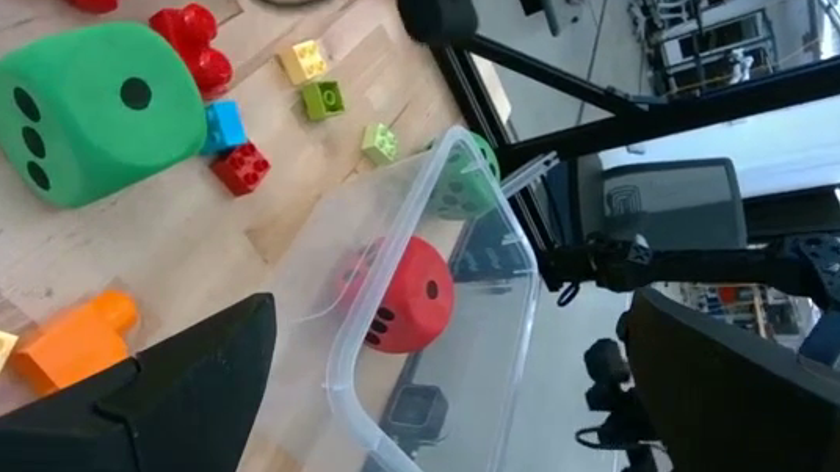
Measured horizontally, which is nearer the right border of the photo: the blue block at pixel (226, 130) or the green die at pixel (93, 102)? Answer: the blue block
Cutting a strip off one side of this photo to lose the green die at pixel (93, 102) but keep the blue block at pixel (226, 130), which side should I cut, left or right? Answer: left
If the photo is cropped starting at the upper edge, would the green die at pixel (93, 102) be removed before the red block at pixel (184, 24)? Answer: no
